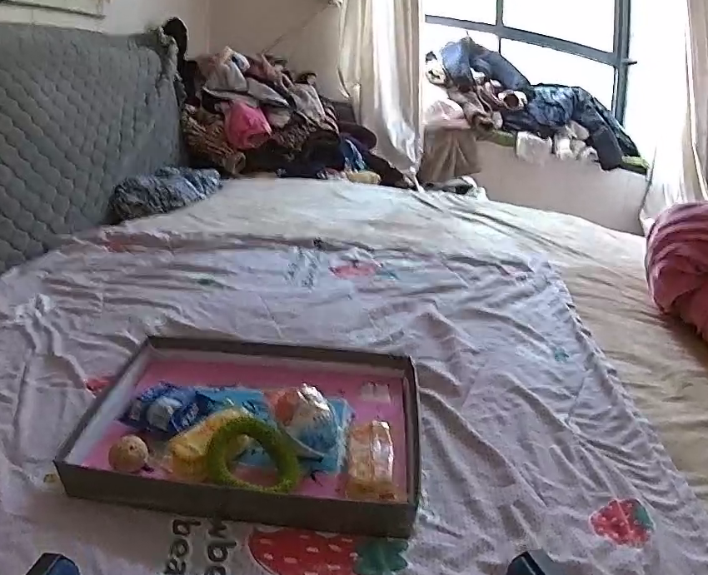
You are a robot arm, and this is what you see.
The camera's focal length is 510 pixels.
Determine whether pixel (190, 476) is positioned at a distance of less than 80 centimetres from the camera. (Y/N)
Y
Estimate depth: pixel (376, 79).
In this image, the depth of pixel (376, 79) is roughly 247.1 centimetres.
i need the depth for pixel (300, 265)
The camera is separated from pixel (300, 265) by 87.9 centimetres.
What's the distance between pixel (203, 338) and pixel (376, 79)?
The segment joining pixel (203, 338) and pixel (376, 79) has a length of 223.4 centimetres.
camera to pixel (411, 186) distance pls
The distance from the camera to pixel (411, 186) is 232.8 centimetres.
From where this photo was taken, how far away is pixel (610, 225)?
Measured from the camera, pixel (610, 225) is 282.3 centimetres away.
